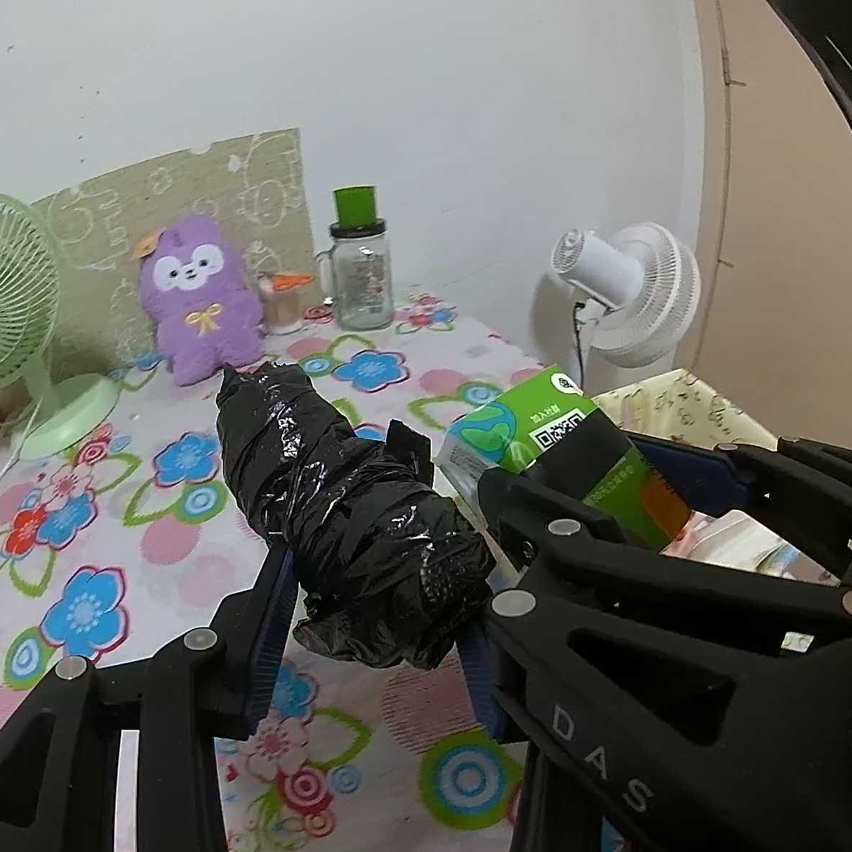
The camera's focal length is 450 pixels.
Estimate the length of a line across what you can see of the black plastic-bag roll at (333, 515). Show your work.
Physical span ≈ 5.2 cm
Opposite edges: (267, 544), (432, 472)
Span in pixels = √((432 - 267)² + (544 - 472)²) = 180 px
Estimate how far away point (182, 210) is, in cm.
51.2
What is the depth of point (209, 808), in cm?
4.0
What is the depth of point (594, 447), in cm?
12.2
